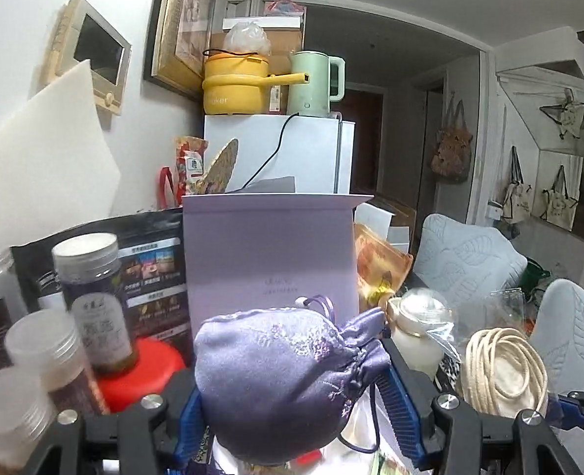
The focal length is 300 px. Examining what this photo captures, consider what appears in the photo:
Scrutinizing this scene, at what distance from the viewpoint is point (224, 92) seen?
0.875 m

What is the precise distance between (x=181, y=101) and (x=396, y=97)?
3.198m

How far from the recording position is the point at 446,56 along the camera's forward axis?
185.3 centimetres

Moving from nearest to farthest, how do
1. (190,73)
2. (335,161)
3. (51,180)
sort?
(51,180) < (190,73) < (335,161)

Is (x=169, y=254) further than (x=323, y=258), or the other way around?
(x=323, y=258)

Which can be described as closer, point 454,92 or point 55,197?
point 55,197

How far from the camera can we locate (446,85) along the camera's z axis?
209.9cm

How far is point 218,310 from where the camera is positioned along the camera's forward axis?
339mm

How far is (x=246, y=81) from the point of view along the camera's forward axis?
0.863m

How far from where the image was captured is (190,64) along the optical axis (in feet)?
2.639

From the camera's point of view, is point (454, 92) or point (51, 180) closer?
point (51, 180)

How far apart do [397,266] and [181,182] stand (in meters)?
0.608

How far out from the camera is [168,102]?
2.548ft

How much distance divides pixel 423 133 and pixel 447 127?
33.05 inches

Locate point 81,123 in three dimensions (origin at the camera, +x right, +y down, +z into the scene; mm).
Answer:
(-318, -180, 355)

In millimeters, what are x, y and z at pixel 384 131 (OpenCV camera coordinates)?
(1191, -1397, 3671)

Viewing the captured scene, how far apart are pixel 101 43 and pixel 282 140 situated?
0.679 metres

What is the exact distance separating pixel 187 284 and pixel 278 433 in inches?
11.13

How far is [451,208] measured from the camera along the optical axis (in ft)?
7.033

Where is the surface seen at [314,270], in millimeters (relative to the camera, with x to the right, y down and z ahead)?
(29, 42, 383)

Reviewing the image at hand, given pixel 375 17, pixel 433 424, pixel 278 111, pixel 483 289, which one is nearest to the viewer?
pixel 433 424

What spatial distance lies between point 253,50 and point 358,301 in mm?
837

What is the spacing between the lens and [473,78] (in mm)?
1652
